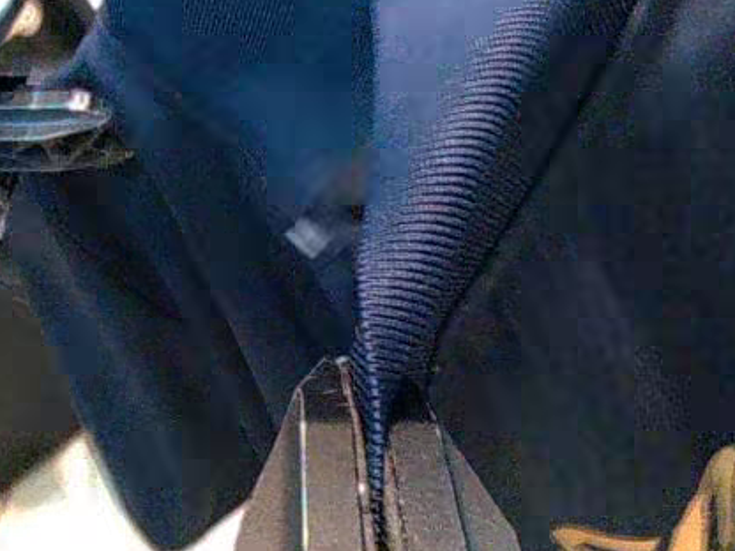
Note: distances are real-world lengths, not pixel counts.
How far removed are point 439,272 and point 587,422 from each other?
54 millimetres

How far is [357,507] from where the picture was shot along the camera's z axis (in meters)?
0.072

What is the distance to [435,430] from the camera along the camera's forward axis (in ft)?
0.272

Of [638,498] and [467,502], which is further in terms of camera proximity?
[638,498]

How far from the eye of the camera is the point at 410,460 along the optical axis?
7.9 cm

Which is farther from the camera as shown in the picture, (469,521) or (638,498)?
(638,498)

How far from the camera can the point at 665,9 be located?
130 millimetres

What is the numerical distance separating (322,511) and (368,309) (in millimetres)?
27

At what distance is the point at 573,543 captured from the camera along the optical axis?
135 mm

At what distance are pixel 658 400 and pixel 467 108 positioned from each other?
0.229ft

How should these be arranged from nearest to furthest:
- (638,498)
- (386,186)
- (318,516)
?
(318,516), (386,186), (638,498)

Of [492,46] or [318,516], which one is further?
[492,46]

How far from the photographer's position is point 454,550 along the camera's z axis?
0.229ft

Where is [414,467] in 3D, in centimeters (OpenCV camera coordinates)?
(0.5, 2.1, 7.8)

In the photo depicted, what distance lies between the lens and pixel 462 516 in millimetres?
73

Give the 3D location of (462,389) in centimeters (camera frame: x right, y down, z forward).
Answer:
(1.4, 1.7, 11.0)

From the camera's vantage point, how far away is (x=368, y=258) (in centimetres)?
9.2

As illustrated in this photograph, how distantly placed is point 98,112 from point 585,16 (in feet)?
0.569

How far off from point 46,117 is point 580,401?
0.199 m

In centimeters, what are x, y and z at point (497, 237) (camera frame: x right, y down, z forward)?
(1.8, -0.5, 10.1)

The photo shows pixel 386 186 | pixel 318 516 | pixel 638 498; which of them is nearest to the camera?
pixel 318 516

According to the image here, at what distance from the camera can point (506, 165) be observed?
0.326ft
